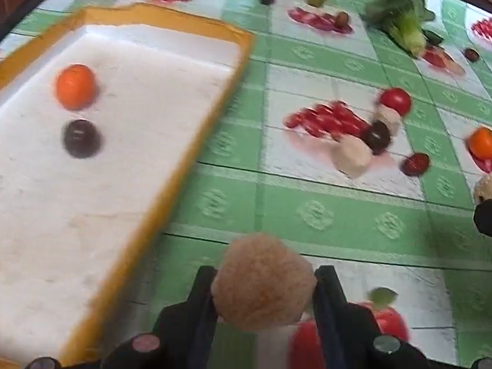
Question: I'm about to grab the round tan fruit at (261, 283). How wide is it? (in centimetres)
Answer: 2.8 centimetres

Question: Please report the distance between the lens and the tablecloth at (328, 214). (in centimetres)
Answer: 23.8 centimetres

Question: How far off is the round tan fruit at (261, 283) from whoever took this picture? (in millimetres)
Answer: 99 millimetres

